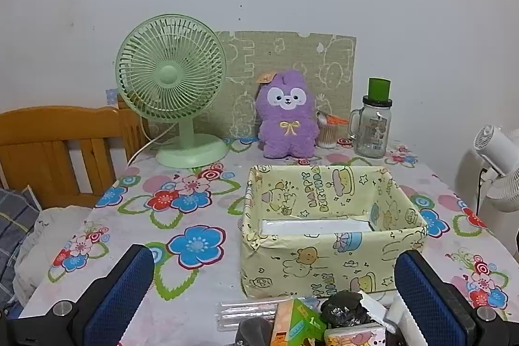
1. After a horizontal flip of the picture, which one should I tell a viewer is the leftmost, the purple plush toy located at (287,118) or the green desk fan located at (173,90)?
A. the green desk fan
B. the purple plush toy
B
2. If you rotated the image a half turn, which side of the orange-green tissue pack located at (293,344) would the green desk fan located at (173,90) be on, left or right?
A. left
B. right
B
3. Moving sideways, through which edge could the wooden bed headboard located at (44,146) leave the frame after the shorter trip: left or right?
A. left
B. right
A
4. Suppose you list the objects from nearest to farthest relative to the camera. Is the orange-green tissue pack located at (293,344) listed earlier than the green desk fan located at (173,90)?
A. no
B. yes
B
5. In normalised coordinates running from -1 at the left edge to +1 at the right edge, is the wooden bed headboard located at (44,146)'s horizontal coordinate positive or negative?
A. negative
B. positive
A
